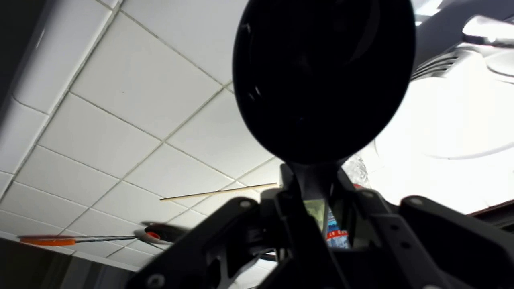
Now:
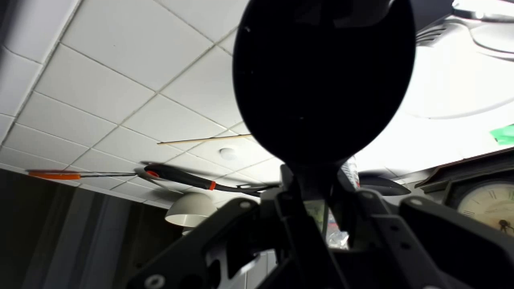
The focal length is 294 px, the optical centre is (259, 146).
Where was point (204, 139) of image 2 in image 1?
[210, 193]
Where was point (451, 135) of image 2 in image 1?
[474, 178]
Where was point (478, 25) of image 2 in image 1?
[494, 53]
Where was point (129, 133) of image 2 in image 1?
[132, 189]
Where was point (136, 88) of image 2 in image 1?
[142, 138]
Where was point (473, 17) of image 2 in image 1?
[485, 42]
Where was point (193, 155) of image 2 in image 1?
[197, 213]
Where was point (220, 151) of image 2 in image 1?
hidden
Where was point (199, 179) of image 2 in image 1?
hidden
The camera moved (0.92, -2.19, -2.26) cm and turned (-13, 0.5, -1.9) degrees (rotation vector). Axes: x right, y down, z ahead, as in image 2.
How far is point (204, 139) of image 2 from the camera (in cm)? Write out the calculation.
Match in image 1: (210, 193)
Lens distortion: small
Without the rotation = (210, 193) rotated by (13, -0.5, 1.9) degrees = (207, 124)
Parallax in y = 124 − 139 = -15 px
Pixels from centre = 124 − 146 = -22 px
Depth = (focal length × move down − pixels from centre × move ahead) ÷ parallax = (294 × (-2.19) − (-22) × (-2.26)) ÷ (-15) = (-643.86 − 49.72) ÷ (-15) = -693.58 ÷ (-15) = 46.2 cm
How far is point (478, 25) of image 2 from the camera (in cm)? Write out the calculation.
Match in image 1: (494, 53)
Lens distortion: small
Without the rotation = (494, 53) rotated by (13, -0.5, 1.9) degrees = (518, -17)
Parallax in y = -17 − 25 = -42 px
Pixels from centre = -17 − 146 = -163 px
Depth = (focal length × move down − pixels from centre × move ahead) ÷ parallax = (294 × (-2.19) − (-163) × (-2.26)) ÷ (-42) = (-643.86 − 368.38) ÷ (-42) = -1012.24 ÷ (-42) = 24.1 cm
